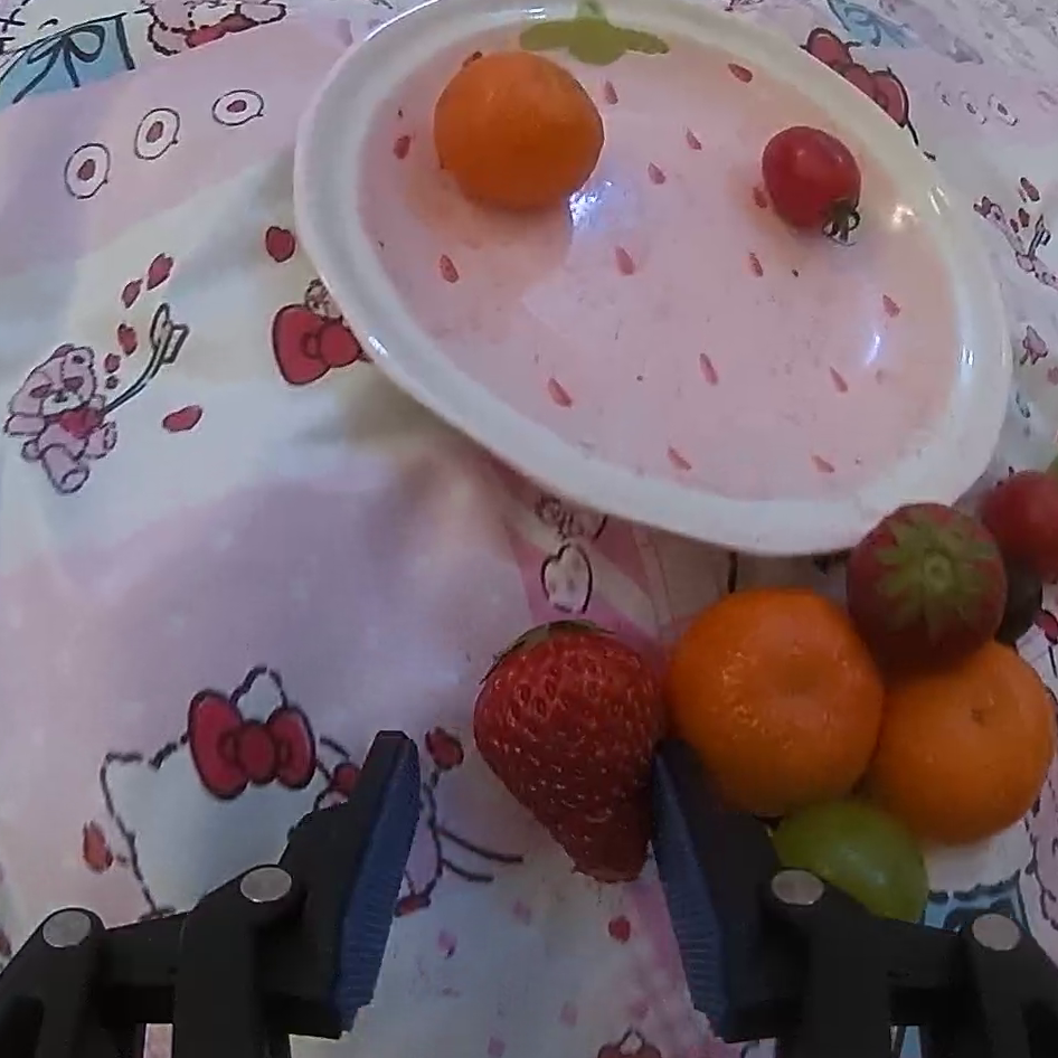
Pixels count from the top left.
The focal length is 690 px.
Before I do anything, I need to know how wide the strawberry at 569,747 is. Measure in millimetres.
about 29 mm
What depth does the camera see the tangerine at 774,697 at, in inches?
about 4.3 in
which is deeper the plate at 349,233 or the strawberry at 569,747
the plate
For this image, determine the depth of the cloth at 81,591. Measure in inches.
about 4.1 in
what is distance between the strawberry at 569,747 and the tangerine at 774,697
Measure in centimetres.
about 3.6 cm
